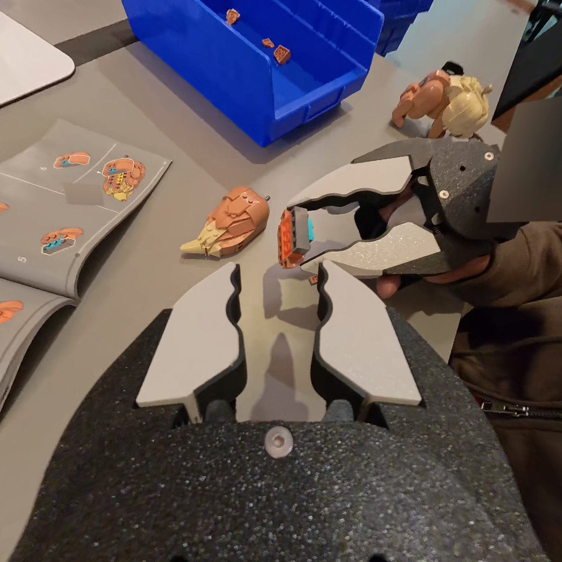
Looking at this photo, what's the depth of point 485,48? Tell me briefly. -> The range from the camera to point 485,48 is 72.7 centimetres.
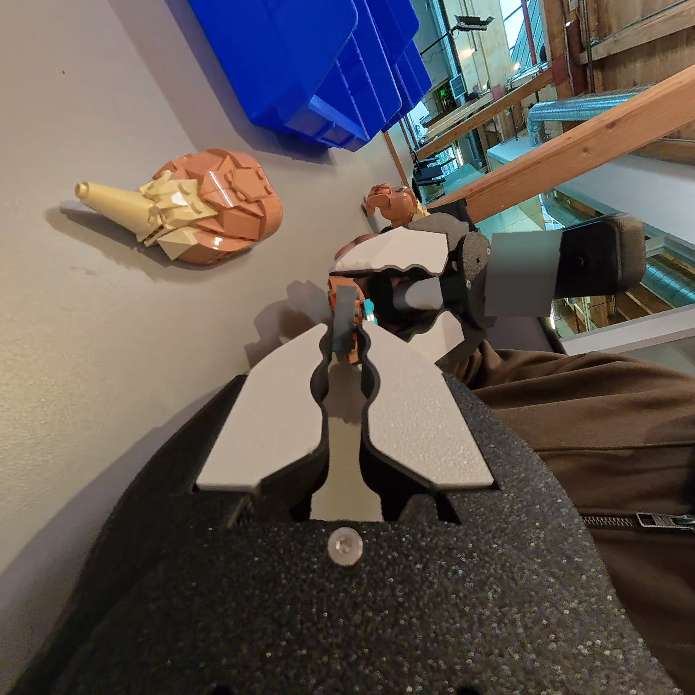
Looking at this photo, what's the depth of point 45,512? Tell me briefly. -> The range from the camera to point 45,512 is 7.8 centimetres.
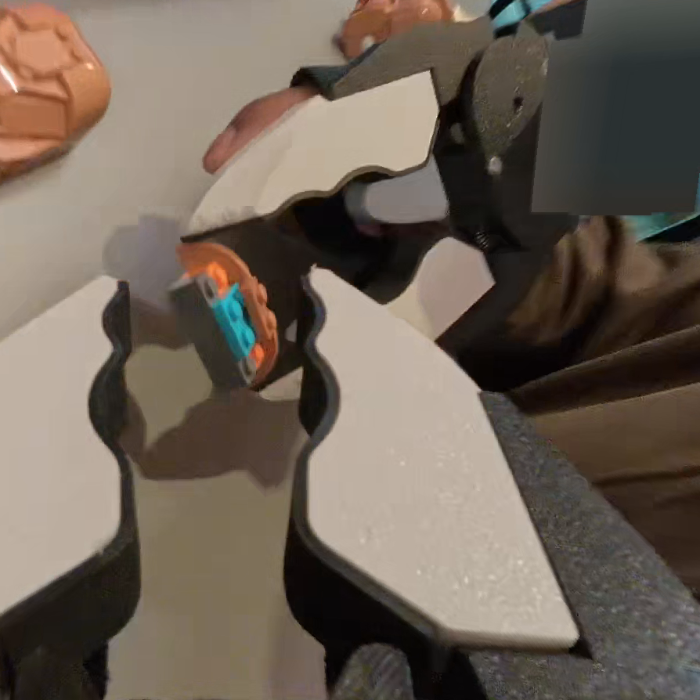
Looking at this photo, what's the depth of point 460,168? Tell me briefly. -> The range from the camera to point 460,168 is 22.2 centimetres.
